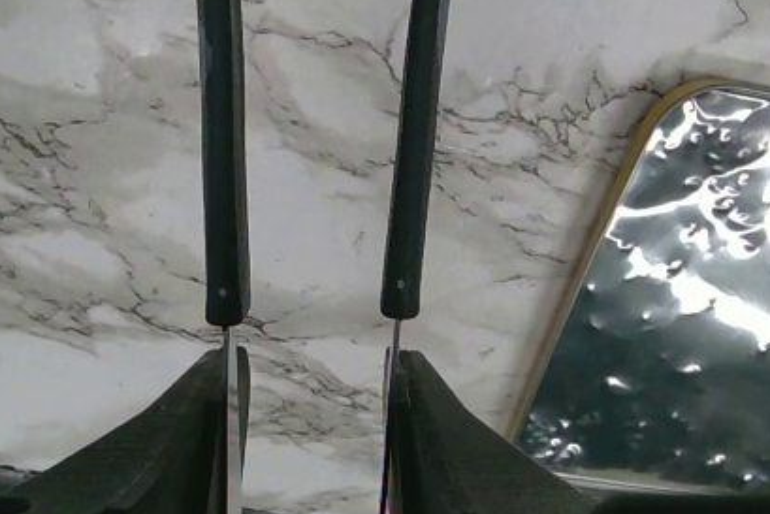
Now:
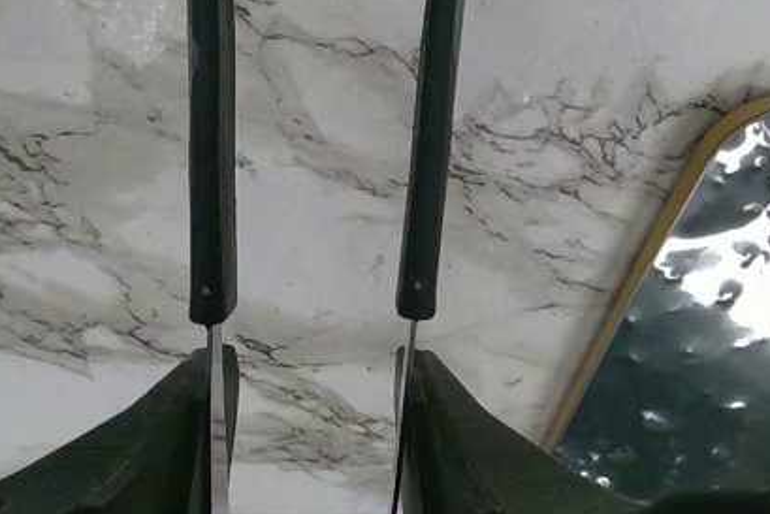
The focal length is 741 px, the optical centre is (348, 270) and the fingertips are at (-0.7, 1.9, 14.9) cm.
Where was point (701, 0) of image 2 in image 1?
out of view
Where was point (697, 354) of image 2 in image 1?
[652, 321]
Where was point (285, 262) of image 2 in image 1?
[274, 240]
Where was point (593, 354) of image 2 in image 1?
[557, 323]
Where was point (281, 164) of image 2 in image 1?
[270, 148]
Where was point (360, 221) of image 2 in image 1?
[342, 199]
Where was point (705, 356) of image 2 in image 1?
[659, 323]
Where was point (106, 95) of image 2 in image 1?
[113, 85]
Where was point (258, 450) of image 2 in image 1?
[252, 424]
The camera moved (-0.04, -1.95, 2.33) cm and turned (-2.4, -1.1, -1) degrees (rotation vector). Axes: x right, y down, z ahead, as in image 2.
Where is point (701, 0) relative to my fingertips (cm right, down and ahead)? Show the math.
Match in image 1: out of view, so can't triangulate
Estimated depth ≈ 19.1 cm
Right of the camera = (x - centre x) × depth / focal length = (701 - 348) × 19.1 / 741 = 9.1 cm
Down from the camera = (y - centre y) × depth / focal length = (0 - 270) × 19.1 / 741 = -7.0 cm
From the fingertips = (right, down, depth) - fingertips = (9.1, -7.0, 19.1) - (-0.7, 1.9, 14.9) = (9.8, -8.9, 4.2) cm
Would the fingertips close on that exact spot? no
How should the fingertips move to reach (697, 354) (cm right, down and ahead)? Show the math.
Match in image 1: (652, 321)
Lens distortion: small
Corrected for the turn = (652, 321) rotated by (2.4, 1.1, 1) degrees = (667, 296)
Shift in y = 296 - 354 = -58 px
Pixels from centre = 296 - 270 = 26 px
Depth = (focal length × move down - pixels from centre × move ahead) / shift = (741 × (-1.95) - 26 × 2.33) / (-58) = (-1444.95 - 60.58) / (-58) = -1505.53 / (-58) = 26.0 cm
Right of the camera = (x - centre x) × depth / focal length = (697 - 348) × 26.0 / 741 = 12.2 cm
Down from the camera = (y - centre y) × depth / focal length = (354 - 270) × 26.0 / 741 = 2.9 cm
From the fingertips = (right, down, depth) - fingertips = (12.2, 2.9, 26.0) - (-0.7, 1.9, 14.9) = (12.9, 1.0, 11.1) cm
Would the fingertips close on that exact spot? no
